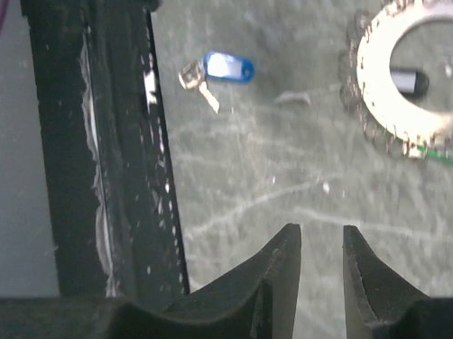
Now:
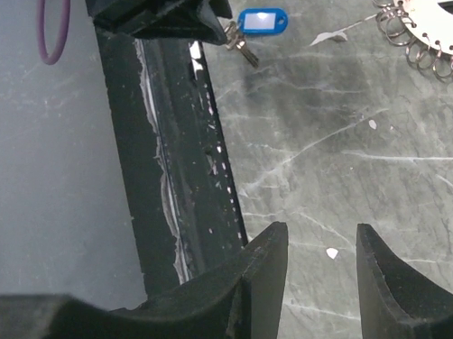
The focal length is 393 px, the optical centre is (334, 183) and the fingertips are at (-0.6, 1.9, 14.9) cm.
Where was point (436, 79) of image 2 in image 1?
[387, 156]
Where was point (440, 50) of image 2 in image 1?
[395, 134]
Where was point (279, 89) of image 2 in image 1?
[238, 138]
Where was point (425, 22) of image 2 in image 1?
[383, 104]
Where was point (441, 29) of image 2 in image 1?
[398, 112]
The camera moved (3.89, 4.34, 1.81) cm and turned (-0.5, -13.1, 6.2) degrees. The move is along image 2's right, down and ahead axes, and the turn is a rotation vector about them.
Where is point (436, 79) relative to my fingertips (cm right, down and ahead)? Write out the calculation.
Same point in image 1: (387, 156)
Lens distortion: small
Without the rotation = (387, 156) rotated by (0.5, 13.1, -6.2) degrees = (479, 140)
Parallax in y = 140 − 79 = 61 px
Pixels from centre = 140 − 183 = -43 px
Depth = (focal length × move down − pixels from centre × move ahead) / parallax = (393 × 4.34 − (-43) × 1.81) / 61 = (1705.62 − (-77.83)) / 61 = 1783.45 / 61 = 29.2 cm
Right of the camera = (x − centre x) × depth / focal length = (436 − 334) × 29.2 / 393 = 7.6 cm
Down from the camera = (y − centre y) × depth / focal length = (79 − 183) × 29.2 / 393 = -7.7 cm
From the fingertips = (right, down, depth) − fingertips = (7.6, -7.7, 29.2) − (-0.6, 1.9, 14.9) = (8.2, -9.6, 14.3) cm
If I closed now, would that point be between the fingertips? no
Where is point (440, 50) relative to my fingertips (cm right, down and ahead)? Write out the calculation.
Same point in image 1: (395, 134)
Lens distortion: small
Without the rotation = (395, 134) rotated by (0.5, 13.1, -6.2) degrees = (486, 115)
Parallax in y = 115 − 50 = 65 px
Pixels from centre = 115 − 183 = -68 px
Depth = (focal length × move down − pixels from centre × move ahead) / parallax = (393 × 4.34 − (-68) × 1.81) / 65 = (1705.62 − (-123.08)) / 65 = 1828.7 / 65 = 28.1 cm
Right of the camera = (x − centre x) × depth / focal length = (440 − 334) × 28.1 / 393 = 7.6 cm
Down from the camera = (y − centre y) × depth / focal length = (50 − 183) × 28.1 / 393 = -9.5 cm
From the fingertips = (right, down, depth) − fingertips = (7.6, -9.5, 28.1) − (-0.6, 1.9, 14.9) = (8.2, -11.4, 13.2) cm
If I closed now, would that point be between the fingertips? no
